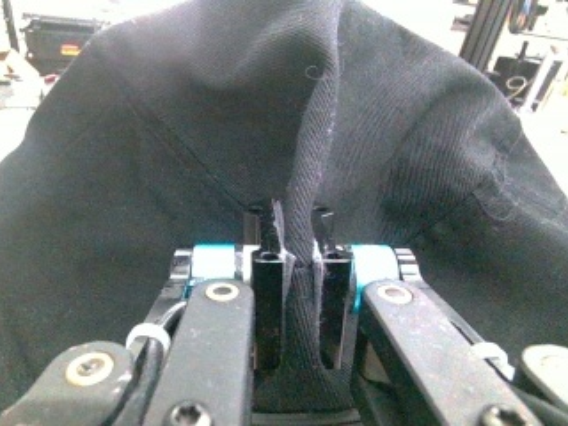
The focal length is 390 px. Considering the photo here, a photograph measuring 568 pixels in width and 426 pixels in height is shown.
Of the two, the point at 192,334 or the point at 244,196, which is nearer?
the point at 192,334

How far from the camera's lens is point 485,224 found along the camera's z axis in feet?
0.55

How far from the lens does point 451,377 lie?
0.180 feet

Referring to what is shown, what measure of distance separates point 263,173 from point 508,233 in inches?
4.14

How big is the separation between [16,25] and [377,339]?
9.900 feet

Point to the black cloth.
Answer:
(286,134)

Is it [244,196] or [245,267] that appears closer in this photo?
[245,267]

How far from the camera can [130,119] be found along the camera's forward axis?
151 mm

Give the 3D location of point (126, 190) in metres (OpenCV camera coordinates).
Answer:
(-0.063, -0.009, 0.148)

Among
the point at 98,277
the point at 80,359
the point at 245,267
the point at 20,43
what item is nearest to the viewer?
the point at 80,359

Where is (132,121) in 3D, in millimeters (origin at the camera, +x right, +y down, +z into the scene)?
(-62, -37, 151)

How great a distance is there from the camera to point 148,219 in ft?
0.48

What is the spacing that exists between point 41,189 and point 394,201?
0.15 metres

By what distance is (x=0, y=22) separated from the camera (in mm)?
2277

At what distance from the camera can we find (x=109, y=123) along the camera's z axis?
152mm

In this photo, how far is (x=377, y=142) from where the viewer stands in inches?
6.57

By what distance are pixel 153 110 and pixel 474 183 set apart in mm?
136

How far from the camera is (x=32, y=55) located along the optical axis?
2.23 metres
